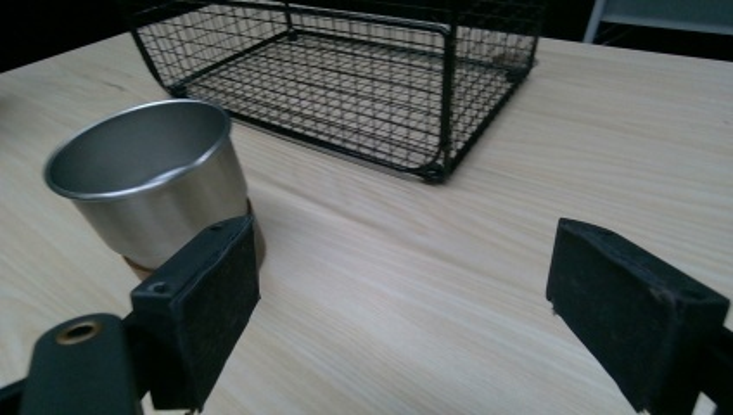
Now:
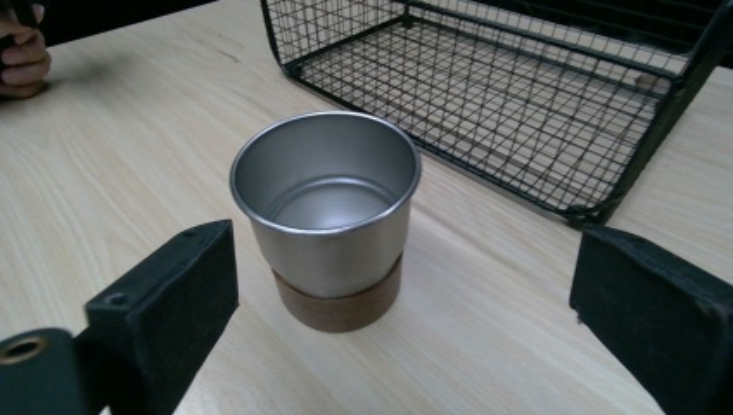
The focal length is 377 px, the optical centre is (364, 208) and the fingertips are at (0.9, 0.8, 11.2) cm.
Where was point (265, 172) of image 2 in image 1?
[104, 168]
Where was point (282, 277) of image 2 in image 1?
[133, 261]
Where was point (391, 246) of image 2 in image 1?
[219, 194]
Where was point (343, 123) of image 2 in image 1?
[174, 111]
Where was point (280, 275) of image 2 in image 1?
[132, 260]
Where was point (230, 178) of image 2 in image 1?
[46, 171]
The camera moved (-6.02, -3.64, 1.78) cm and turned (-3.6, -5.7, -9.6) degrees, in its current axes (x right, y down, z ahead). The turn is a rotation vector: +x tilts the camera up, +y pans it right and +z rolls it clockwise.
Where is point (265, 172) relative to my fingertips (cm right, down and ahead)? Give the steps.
Same point in image 1: (104, 168)
Lens distortion: small
Corrected for the turn = (104, 168) rotated by (3.6, 5.7, 9.6) degrees = (165, 109)
Shift in x = 165 - 265 = -100 px
Pixels from centre = 165 - 364 = -199 px
Depth = (focal length × move right - pixels from centre × move ahead) / shift = (377 × (-6.02) - (-199) × 1.78) / (-100) = (-2269.54 - (-354.22)) / (-100) = -1915.32 / (-100) = 19.2 cm
Right of the camera = (x - centre x) × depth / focal length = (265 - 364) × 19.2 / 377 = -5.0 cm
Down from the camera = (y - centre y) × depth / focal length = (172 - 208) × 19.2 / 377 = -1.8 cm
Offset = (right, down, depth) - fingertips = (-5.0, -1.8, 19.2) - (0.9, 0.8, 11.2) = (-5.9, -2.6, 8.0) cm
Between the fingers? no
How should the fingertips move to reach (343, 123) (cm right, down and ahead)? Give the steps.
Same point in image 1: (174, 111)
Lens distortion: small
Corrected for the turn = (174, 111) rotated by (3.6, 5.7, 9.6) degrees = (235, 63)
Shift in x = 235 - 343 = -108 px
Pixels from centre = 235 - 364 = -129 px
Depth = (focal length × move right - pixels from centre × move ahead) / shift = (377 × (-6.02) - (-129) × 1.78) / (-108) = (-2269.54 - (-229.62)) / (-108) = -2039.92 / (-108) = 18.9 cm
Right of the camera = (x - centre x) × depth / focal length = (343 - 364) × 18.9 / 377 = -1.1 cm
Down from the camera = (y - centre y) × depth / focal length = (123 - 208) × 18.9 / 377 = -4.3 cm
Offset = (right, down, depth) - fingertips = (-1.1, -4.3, 18.9) - (0.9, 0.8, 11.2) = (-2.0, -5.1, 7.7) cm
Between the fingers? no
